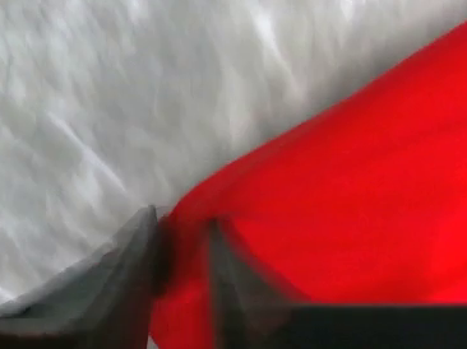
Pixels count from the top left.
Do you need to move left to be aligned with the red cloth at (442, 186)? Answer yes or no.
no

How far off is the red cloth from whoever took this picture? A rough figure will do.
15 centimeters

